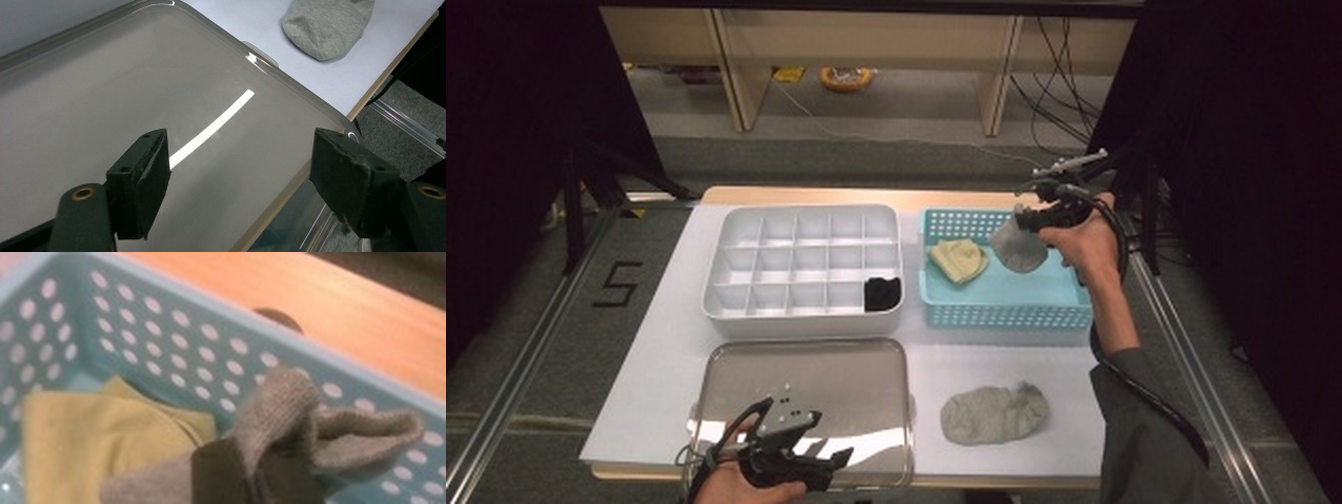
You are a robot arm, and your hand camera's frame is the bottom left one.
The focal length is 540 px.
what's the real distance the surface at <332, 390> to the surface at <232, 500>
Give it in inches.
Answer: around 6.2in
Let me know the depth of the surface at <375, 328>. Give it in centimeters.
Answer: around 37.7cm
